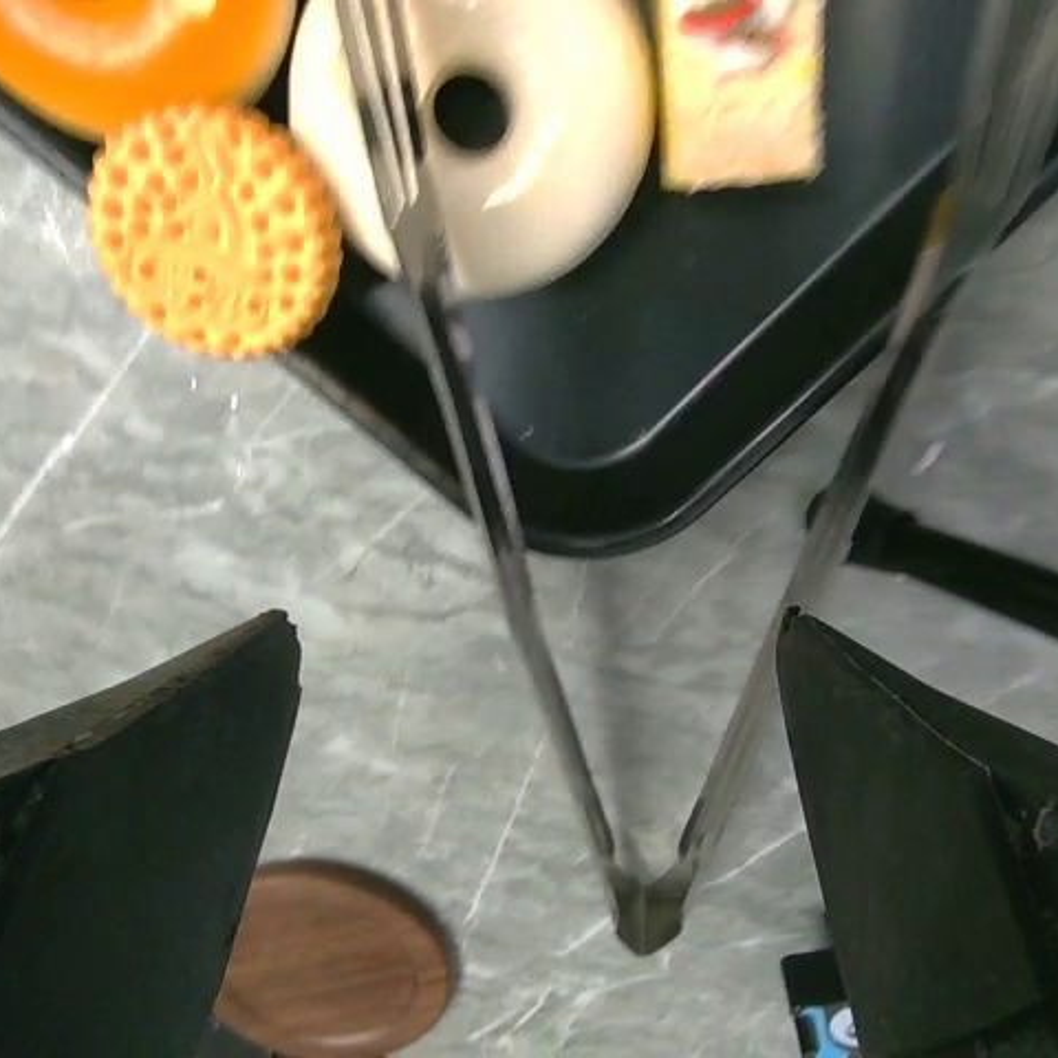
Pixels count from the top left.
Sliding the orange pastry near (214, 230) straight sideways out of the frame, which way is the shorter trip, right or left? Left.
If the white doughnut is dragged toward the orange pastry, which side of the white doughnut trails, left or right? Right.
